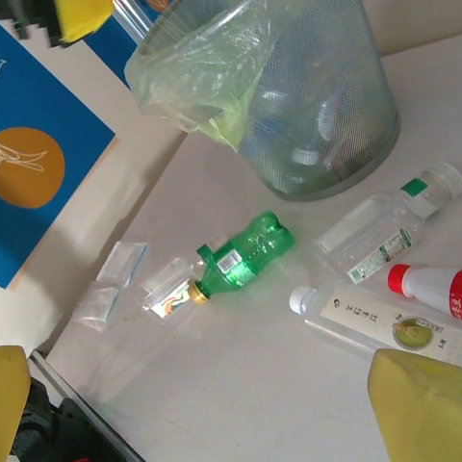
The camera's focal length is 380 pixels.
Question: If the left side of the image is trimmed away right up to the gripper, is the green bottle @ (241, 259) removed?
Answer: No.

Question: If a cloth is pulled across the picture starting from the right edge, which gets covered first: the white-label bottle @ (361, 320) or the green bottle @ (241, 259)?
Answer: The white-label bottle.

Question: If the camera were level and pointing due south, would the white-label bottle @ (361, 320) be toward the east or west?
Answer: West.

